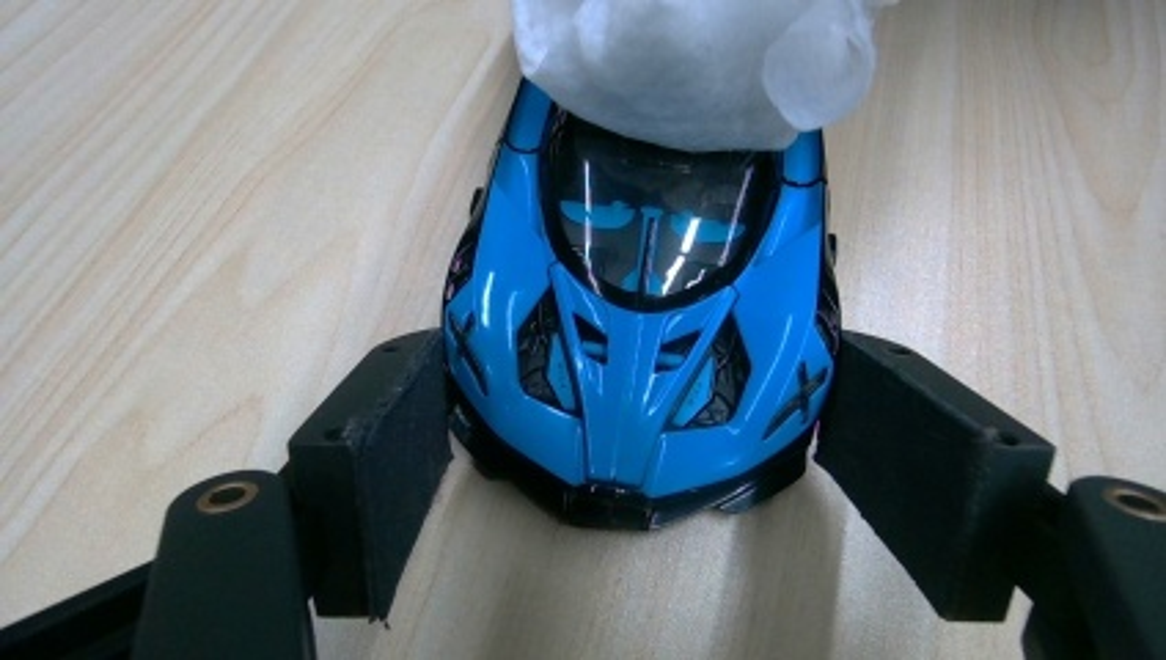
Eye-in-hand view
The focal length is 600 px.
camera depth of the white wipe ... 84 mm.
required jaw opening for the blue toy car ... 58 mm.
depth reading for the blue toy car ... 88 mm.
